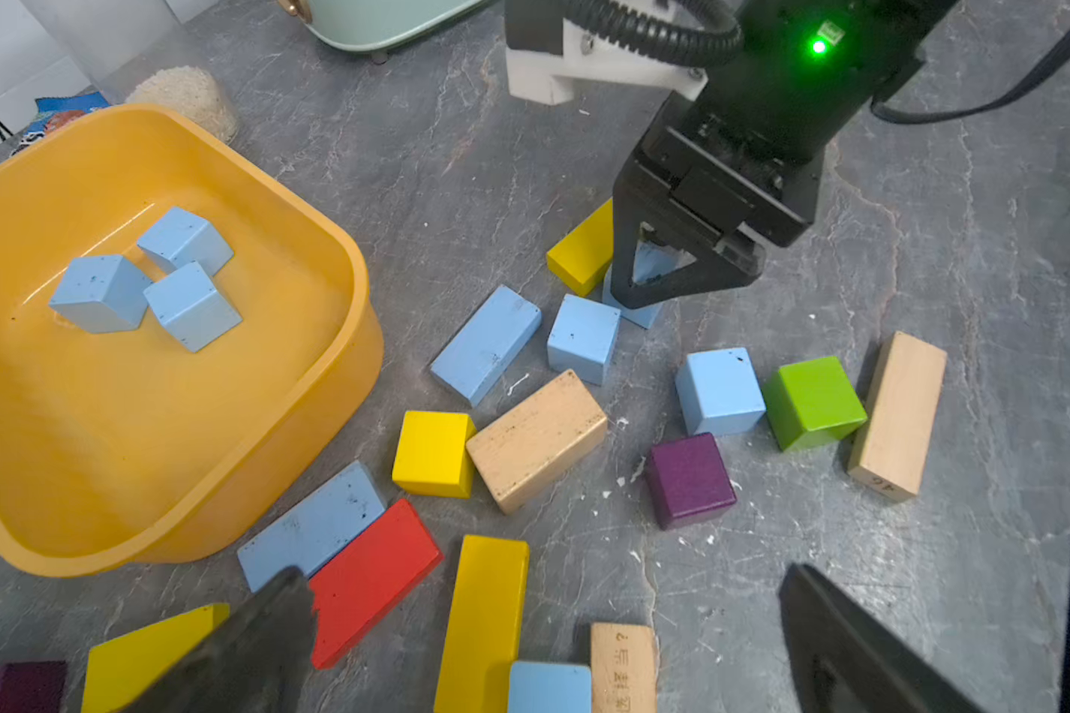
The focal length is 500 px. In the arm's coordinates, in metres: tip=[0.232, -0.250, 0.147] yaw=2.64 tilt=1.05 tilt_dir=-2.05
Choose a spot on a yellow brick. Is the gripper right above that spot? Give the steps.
Yellow brick: at (431, 461)
Where the gripper would land: (560, 612)
Gap right in the image ≈ -0.055 m
Gap up in the image ≈ 0.053 m
Image right, in the arm's axes = (cos(yaw), sin(yaw)) = (cos(2.64), sin(2.64)) = (-0.877, 0.481)
Image up, in the arm's axes = (-sin(yaw), cos(yaw)) = (-0.481, -0.877)
Move = gap right * image right + gap up * image up = -0.055 * (-0.877, 0.481) + 0.053 * (-0.481, -0.877) = (0.023, -0.073) m
Target = tip + move = (0.232, -0.250) + (0.023, -0.073) = (0.255, -0.323) m
Distance to move = sqrt(0.023^2 + (-0.073)^2) = 0.077 m
Lined up (within 0.02 m)? 0.077 >= 0.02, so no
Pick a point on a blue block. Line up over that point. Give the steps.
Blue block: at (501, 326)
Where the gripper would land: (560, 612)
Gap right in the image ≈ -0.029 m
Gap up in the image ≈ 0.123 m
Image right, in the arm's axes = (cos(yaw), sin(yaw)) = (cos(2.64), sin(2.64)) = (-0.877, 0.481)
Image up, in the arm's axes = (-sin(yaw), cos(yaw)) = (-0.481, -0.877)
Move = gap right * image right + gap up * image up = -0.029 * (-0.877, 0.481) + 0.123 * (-0.481, -0.877) = (-0.034, -0.122) m
Target = tip + move = (0.232, -0.250) + (-0.034, -0.122) = (0.198, -0.372) m
Distance to move = sqrt((-0.034)^2 + (-0.122)^2) = 0.127 m
Already lined up (within 0.02 m)? 0.127 >= 0.02, so no
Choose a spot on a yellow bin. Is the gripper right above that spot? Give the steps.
Yellow bin: at (116, 448)
Where the gripper would land: (560, 612)
Gap right in the image ≈ -0.228 m
Gap up in the image ≈ 0.069 m
Image right, in the arm's axes = (cos(yaw), sin(yaw)) = (cos(2.64), sin(2.64)) = (-0.877, 0.481)
Image up, in the arm's axes = (-sin(yaw), cos(yaw)) = (-0.481, -0.877)
Move = gap right * image right + gap up * image up = -0.228 * (-0.877, 0.481) + 0.069 * (-0.481, -0.877) = (0.167, -0.170) m
Target = tip + move = (0.232, -0.250) + (0.167, -0.170) = (0.399, -0.420) m
Distance to move = sqrt(0.167^2 + (-0.170)^2) = 0.238 m
Lined up (within 0.02 m)? 0.238 >= 0.02, so no
